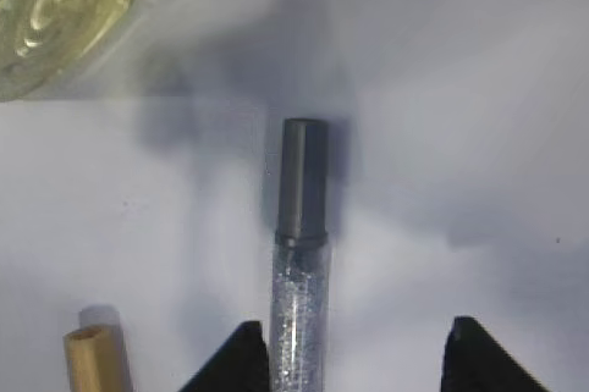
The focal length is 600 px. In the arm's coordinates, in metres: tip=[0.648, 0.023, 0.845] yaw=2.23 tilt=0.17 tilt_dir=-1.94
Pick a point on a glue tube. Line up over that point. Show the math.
Glue tube: pixel (297, 344)
Where the gripper would land: (364, 257)
Error right in the image ≈ -0.018 m
Error up in the image ≈ -0.023 m
Image right, in the arm's axes = (cos(yaw), sin(yaw)) = (cos(2.23), sin(2.23)) = (-0.612, 0.790)
Image up, in the arm's axes = (-sin(yaw), cos(yaw)) = (-0.790, -0.612)
Move = error right · image right + error up · image up = -0.018 · (-0.612, 0.790) + (-0.023) · (-0.790, -0.612) = (0.029, 0.000) m
New position = tip + move = (0.648, 0.023) + (0.029, 0.000) = (0.677, 0.023) m
Length of the move = √(0.029² + 0.000²) = 0.029 m
Lined up already (within 0.02 m)? 0.029 ≥ 0.02, so no
